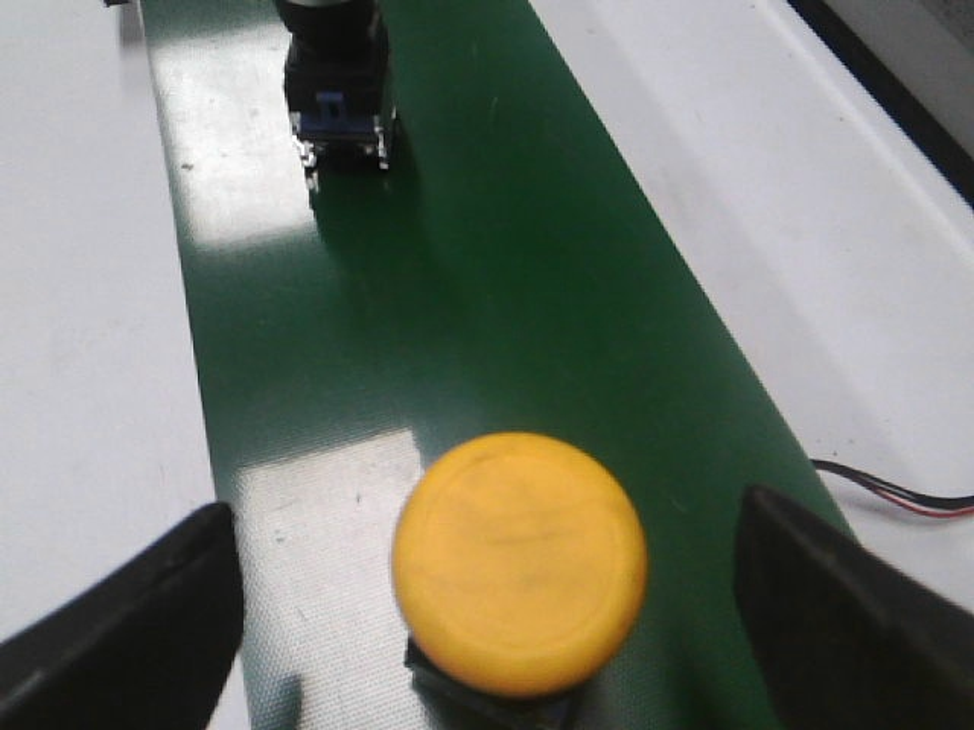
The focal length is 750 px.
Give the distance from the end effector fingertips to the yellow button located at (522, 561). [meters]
0.005 m
